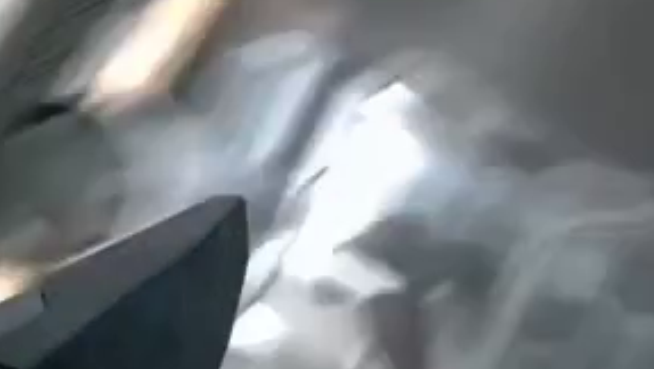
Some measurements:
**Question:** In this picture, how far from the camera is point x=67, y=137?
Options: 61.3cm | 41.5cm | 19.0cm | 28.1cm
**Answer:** 41.5cm

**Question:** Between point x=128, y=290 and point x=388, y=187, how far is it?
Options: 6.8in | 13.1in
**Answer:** 13.1in

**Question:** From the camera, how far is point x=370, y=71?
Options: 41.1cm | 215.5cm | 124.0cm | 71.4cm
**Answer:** 41.1cm

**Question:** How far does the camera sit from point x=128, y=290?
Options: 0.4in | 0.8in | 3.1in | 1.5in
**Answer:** 3.1in

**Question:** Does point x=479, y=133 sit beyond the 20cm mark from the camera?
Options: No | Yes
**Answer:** Yes

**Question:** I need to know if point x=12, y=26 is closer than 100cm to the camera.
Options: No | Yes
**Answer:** Yes

